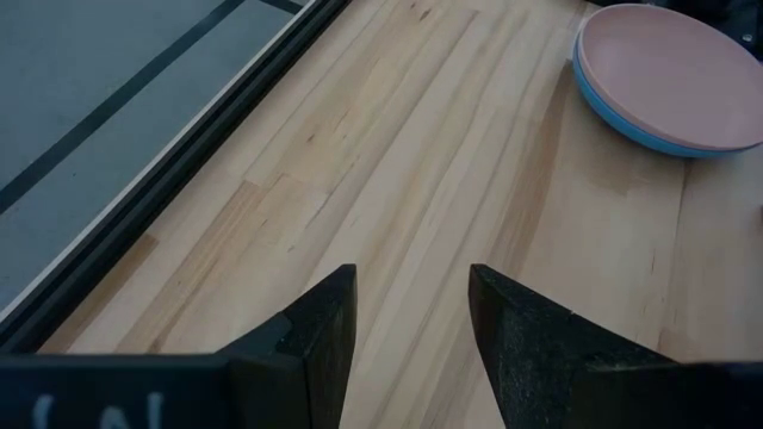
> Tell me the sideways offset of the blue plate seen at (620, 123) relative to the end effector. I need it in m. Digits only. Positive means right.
0.200
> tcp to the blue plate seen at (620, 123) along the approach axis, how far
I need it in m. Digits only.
0.255
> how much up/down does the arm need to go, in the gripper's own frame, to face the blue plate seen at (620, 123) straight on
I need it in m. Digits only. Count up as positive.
0.019
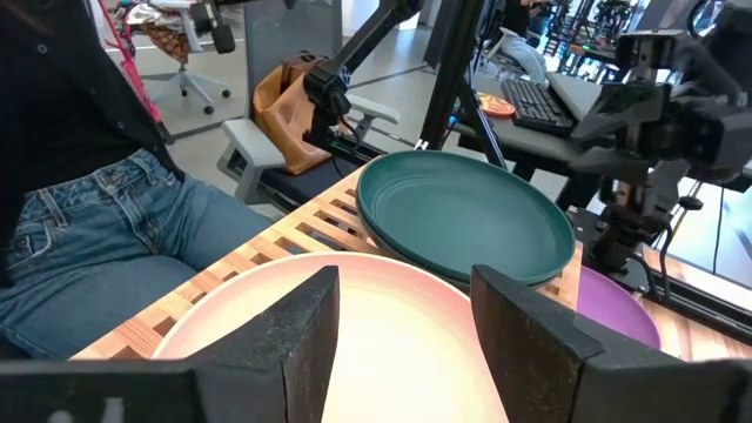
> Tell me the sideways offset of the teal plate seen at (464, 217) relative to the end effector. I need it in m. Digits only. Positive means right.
0.072
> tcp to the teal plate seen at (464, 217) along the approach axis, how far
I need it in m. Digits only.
0.231
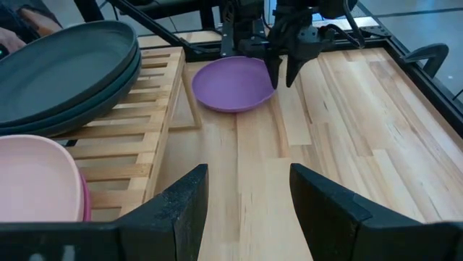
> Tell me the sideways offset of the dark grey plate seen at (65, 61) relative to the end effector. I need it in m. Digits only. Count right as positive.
-0.225
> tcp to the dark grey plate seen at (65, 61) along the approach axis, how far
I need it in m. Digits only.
0.217
